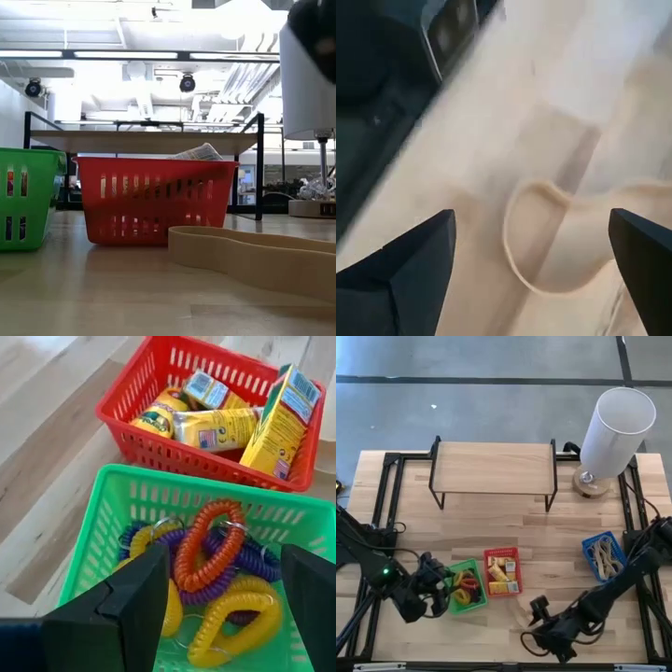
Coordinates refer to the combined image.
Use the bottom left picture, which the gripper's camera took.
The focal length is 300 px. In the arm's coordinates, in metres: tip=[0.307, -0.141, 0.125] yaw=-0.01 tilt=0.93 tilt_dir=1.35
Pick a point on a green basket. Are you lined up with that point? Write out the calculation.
Green basket: at (200, 502)
Spot straight below the gripper: (178, 607)
Error right in the picture ≈ 0.010 m
Error up in the picture ≈ 0.066 m
Picture right, in the arm's axes = (cos(yaw), sin(yaw)) = (cos(-0.01), sin(-0.01)) = (1.000, -0.010)
Picture up, in the arm's axes = (-sin(yaw), cos(yaw)) = (0.010, 1.000)
Move = error right × picture right + error up × picture up = 0.010 × (1.000, -0.010) + 0.066 × (0.010, 1.000) = (0.011, 0.066) m
Goal = tip + move = (0.307, -0.141) + (0.011, 0.066) = (0.318, -0.075) m
Distance to move = √(0.011² + 0.066²) = 0.067 m
Lined up (within 0.02 m)? 0.067 ≥ 0.02, so no
